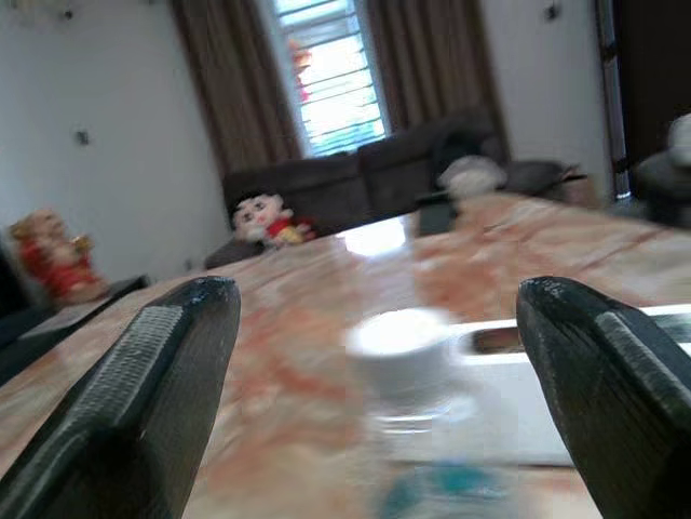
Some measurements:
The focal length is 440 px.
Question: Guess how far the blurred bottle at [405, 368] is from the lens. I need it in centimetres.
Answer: 13.2

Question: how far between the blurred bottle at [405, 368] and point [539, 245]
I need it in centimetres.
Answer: 50.0

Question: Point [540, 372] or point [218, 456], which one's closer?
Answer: point [540, 372]

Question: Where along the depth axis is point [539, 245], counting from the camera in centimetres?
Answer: 57.3

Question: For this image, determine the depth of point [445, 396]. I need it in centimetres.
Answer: 12.8

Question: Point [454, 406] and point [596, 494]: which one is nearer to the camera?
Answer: point [596, 494]

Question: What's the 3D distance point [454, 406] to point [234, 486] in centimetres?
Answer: 21.1

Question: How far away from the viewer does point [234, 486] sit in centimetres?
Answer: 28.2

